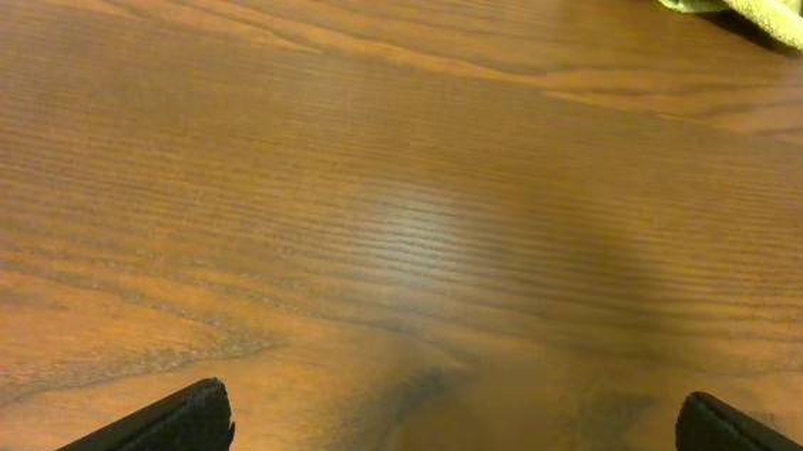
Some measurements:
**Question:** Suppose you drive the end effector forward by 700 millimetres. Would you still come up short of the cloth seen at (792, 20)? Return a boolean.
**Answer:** False

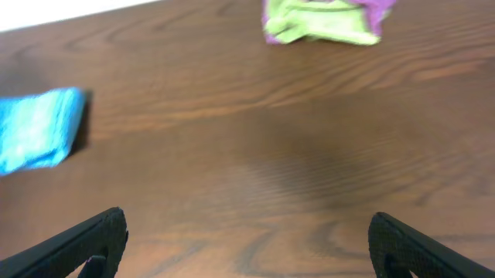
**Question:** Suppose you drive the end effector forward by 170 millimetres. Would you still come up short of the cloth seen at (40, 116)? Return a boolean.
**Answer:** True

